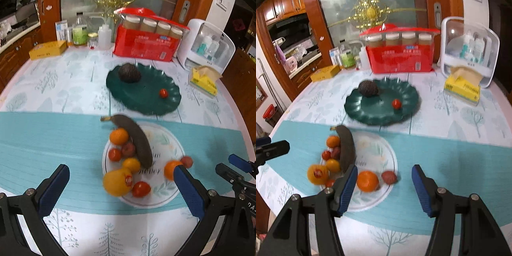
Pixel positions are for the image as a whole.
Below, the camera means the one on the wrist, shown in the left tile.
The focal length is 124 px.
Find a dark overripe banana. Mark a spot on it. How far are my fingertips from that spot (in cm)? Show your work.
Where the fingertips would meet: pixel (119, 162), depth ≈ 13.1 cm
Dark overripe banana: pixel (137, 141), depth ≈ 25.3 cm
Forward = object depth - fingertip depth = 25.3 - 13.1 = 12.2 cm
Right of the fingertips ≈ 3.6 cm
Down from the fingertips ≈ -1.2 cm
Total distance = √(forward² + right² + down²) = √(12.2² + 3.6² + (-1.2)²) = 12.8 cm
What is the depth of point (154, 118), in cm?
32.3
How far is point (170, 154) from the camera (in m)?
0.277
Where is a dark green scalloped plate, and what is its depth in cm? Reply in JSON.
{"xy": [141, 103], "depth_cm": 33.8}
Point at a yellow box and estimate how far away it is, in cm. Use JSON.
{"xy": [48, 50], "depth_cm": 41.2}
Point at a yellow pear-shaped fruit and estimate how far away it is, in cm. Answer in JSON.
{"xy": [117, 180], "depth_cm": 19.0}
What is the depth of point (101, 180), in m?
0.232
